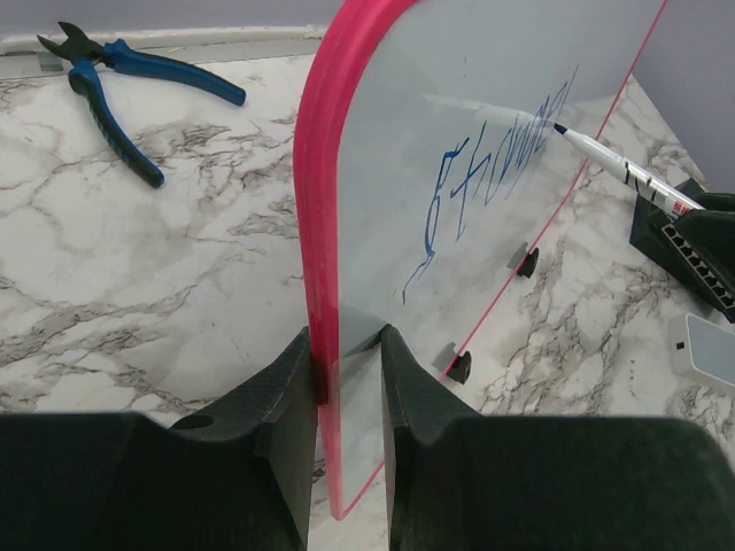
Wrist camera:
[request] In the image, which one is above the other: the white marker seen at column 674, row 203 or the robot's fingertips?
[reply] the white marker seen at column 674, row 203
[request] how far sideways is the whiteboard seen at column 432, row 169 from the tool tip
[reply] right by 2.2 centimeters
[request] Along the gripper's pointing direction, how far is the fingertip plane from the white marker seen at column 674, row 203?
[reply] around 8.1 centimeters
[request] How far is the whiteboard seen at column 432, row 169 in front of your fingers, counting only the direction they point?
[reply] around 1.1 centimeters
